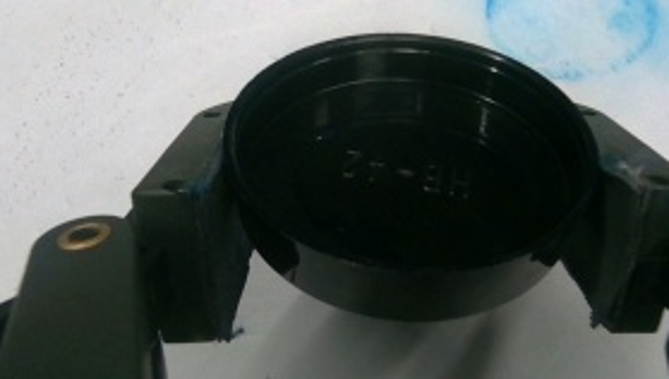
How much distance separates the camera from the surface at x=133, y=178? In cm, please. 14.1 centimeters
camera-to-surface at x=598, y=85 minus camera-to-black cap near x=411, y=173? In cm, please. 4.1 centimeters
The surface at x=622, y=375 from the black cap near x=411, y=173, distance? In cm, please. 6.2 centimeters
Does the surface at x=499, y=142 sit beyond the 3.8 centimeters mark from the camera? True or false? True
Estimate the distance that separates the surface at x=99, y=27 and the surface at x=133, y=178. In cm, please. 5.9 centimeters
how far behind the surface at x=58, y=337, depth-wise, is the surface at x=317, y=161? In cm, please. 3.8 centimeters
